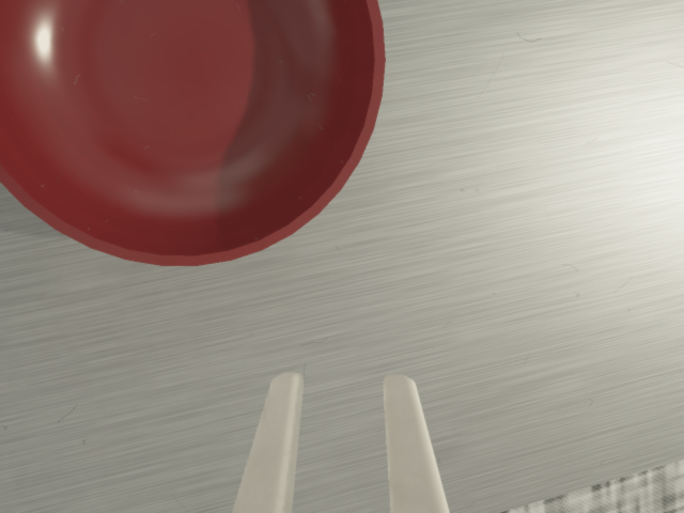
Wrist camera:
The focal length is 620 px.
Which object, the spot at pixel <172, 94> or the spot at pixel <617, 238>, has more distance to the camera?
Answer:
spot at pixel <617, 238>
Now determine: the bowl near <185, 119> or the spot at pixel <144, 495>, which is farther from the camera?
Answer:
spot at pixel <144, 495>
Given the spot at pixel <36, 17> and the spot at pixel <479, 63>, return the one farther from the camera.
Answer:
spot at pixel <479, 63>
